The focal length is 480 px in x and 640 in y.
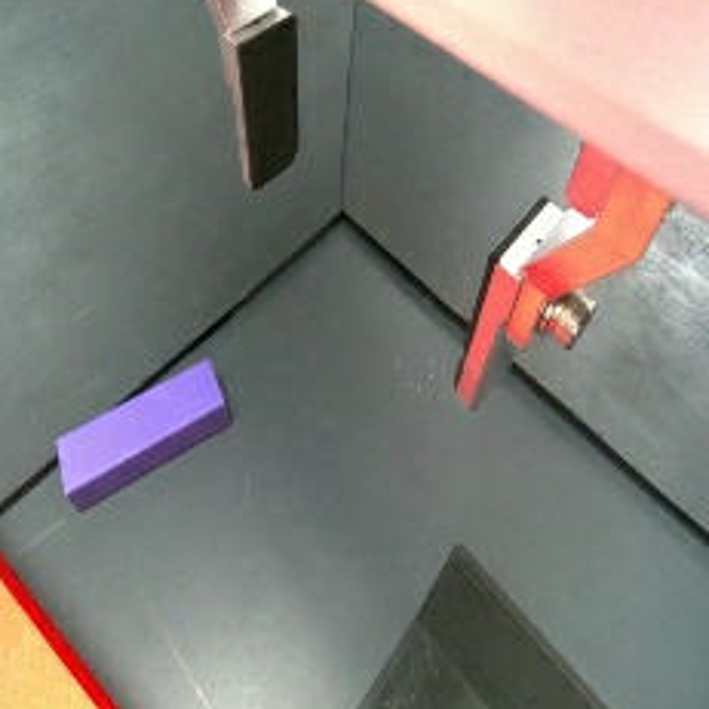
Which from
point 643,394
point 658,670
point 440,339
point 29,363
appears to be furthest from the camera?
point 440,339

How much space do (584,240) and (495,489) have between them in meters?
0.219

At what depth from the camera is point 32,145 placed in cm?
28.0

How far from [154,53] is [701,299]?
1.202 ft

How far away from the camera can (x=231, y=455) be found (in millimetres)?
309

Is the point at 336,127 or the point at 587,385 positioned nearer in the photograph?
the point at 587,385

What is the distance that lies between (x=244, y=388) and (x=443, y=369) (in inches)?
5.59

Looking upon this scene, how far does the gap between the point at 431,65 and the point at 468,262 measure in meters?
0.121

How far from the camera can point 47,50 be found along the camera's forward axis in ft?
0.928

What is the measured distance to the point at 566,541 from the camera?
0.964ft

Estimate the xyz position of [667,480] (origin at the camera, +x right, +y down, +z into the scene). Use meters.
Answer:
(0.191, 0.058, 0.300)

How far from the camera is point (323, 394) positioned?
33.4cm

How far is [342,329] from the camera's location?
1.186 ft

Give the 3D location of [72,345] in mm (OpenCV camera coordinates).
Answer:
(-180, -4, 297)

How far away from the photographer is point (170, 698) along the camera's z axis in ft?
0.798

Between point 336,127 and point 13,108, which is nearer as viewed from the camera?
point 13,108

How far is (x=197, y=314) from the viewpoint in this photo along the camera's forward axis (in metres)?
0.341

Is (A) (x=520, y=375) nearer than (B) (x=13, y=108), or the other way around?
(B) (x=13, y=108)

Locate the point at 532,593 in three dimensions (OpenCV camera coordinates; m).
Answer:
(0.102, 0.103, 0.279)

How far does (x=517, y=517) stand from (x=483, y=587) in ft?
0.222

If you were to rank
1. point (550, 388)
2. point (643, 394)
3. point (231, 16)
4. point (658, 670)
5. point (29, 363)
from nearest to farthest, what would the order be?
point (231, 16) < point (658, 670) < point (29, 363) < point (643, 394) < point (550, 388)

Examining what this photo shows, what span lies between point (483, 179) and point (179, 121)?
0.219 meters

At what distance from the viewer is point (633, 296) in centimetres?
31.0
